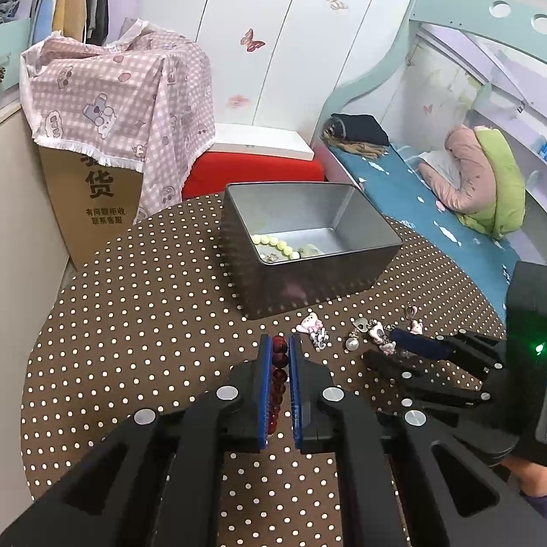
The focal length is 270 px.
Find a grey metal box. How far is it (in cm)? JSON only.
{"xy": [324, 262], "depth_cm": 19.0}
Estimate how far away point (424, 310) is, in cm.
27.6
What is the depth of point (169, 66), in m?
0.47
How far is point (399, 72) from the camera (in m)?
1.17
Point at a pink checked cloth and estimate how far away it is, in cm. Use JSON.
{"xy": [121, 102], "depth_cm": 46.8}
